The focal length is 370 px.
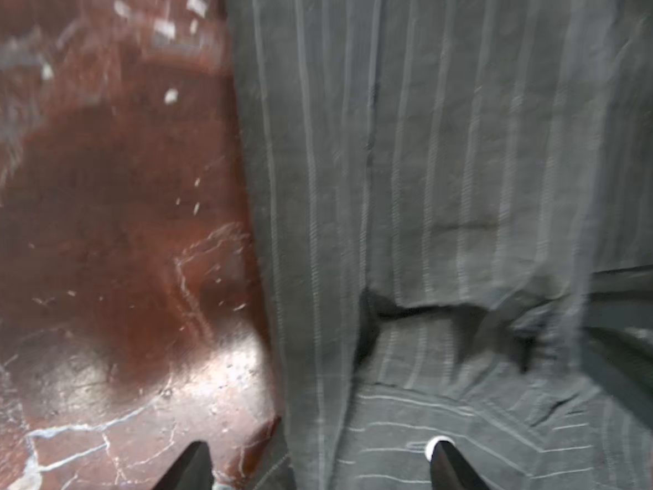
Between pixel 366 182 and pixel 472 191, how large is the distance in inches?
1.34

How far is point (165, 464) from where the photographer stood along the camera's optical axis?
130 millimetres

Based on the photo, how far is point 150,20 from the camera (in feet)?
0.351

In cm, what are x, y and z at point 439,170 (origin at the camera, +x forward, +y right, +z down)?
(12.2, 3.6, -2.3)

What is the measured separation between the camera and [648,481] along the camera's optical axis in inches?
8.21

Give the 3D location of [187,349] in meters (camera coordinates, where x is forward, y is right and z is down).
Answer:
(0.126, -0.048, 0.033)

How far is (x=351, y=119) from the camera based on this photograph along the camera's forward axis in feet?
0.394

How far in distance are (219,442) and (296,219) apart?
8.5cm

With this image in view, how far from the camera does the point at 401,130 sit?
124 millimetres

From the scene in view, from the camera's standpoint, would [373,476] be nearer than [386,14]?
No

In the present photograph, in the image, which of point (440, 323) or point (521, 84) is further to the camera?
point (440, 323)

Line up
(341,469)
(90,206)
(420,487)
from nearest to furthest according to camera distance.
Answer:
(90,206) → (341,469) → (420,487)

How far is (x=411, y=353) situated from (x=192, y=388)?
7.8cm

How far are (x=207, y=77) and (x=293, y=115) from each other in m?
0.030

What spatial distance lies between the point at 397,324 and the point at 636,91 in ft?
0.524

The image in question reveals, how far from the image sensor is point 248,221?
127 millimetres

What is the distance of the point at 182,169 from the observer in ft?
0.382

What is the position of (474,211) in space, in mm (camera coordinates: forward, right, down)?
(121, 47, -10)

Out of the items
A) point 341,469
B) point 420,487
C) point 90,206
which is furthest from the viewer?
point 420,487

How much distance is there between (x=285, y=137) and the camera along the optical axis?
0.111 metres

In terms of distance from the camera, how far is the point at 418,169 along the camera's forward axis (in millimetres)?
123

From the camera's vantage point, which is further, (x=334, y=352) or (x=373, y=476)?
(x=373, y=476)

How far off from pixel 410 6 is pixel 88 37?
94 mm
